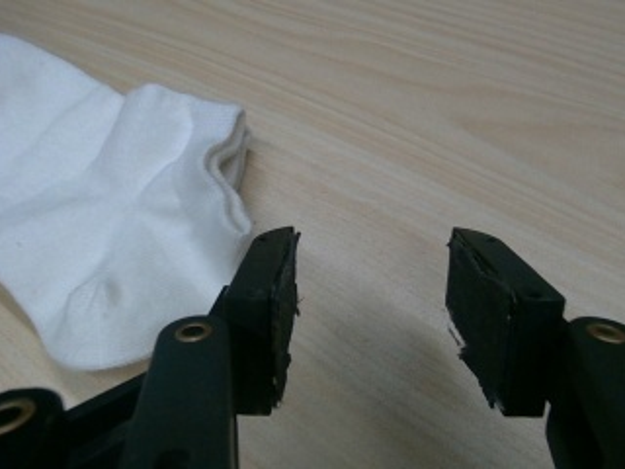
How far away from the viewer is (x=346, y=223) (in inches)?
5.60

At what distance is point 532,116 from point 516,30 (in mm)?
58

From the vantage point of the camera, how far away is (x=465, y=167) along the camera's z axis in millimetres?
151

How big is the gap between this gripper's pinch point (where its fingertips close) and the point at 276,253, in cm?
3.4

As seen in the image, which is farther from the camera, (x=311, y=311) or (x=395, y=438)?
(x=311, y=311)

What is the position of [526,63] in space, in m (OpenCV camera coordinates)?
(0.093, -0.074, 0.178)

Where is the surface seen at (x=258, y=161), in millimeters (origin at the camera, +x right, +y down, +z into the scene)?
(-20, -28, 161)

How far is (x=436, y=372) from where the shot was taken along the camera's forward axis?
113 mm

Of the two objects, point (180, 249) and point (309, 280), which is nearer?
point (180, 249)

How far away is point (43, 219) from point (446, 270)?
5.16 inches

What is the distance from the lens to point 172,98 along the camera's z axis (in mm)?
146

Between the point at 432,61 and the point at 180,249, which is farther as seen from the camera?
the point at 432,61

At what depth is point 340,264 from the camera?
13.4cm

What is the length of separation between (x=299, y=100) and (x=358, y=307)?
0.095 m

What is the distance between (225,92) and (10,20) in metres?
0.141

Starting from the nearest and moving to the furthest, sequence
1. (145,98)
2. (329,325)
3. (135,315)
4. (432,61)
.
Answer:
(135,315), (329,325), (145,98), (432,61)

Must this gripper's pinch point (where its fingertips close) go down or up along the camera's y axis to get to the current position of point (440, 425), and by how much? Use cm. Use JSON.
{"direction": "down", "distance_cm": 4.2}

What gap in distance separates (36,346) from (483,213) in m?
0.145

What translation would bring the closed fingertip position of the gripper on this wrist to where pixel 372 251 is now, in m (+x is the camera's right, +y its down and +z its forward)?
(0.004, -0.001, 0.024)

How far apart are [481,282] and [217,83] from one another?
0.153 m

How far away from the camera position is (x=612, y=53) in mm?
176

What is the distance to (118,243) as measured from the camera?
12.1 cm

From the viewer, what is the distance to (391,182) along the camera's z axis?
0.491 feet

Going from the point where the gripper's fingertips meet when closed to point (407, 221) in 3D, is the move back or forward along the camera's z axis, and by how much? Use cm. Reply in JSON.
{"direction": "forward", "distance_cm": 2.9}

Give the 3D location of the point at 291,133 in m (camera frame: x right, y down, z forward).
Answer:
(-0.008, -0.040, 0.168)

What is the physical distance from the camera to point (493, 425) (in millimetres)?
105

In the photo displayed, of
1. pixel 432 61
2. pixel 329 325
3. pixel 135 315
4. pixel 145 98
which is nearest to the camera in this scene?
pixel 135 315
